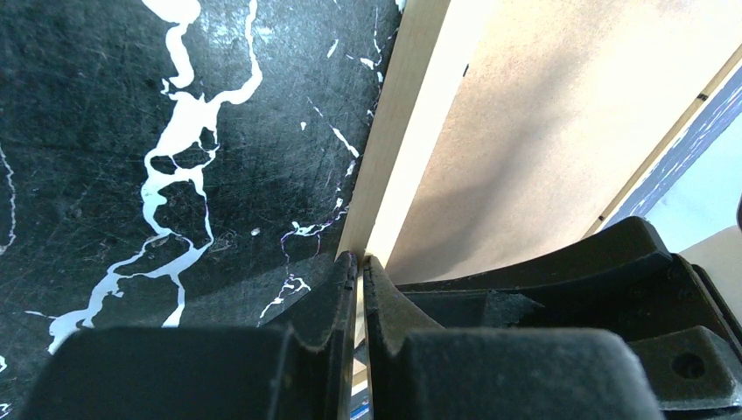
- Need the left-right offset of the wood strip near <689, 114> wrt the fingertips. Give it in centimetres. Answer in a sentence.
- The TCP must translate sideways to align with the wood strip near <689, 114>, by 25.6 cm right.
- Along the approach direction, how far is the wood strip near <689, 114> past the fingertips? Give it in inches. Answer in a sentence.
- Projected onto the approach axis, the distance from the fingertips to the wood strip near <689, 114> comes to 6.5 in.
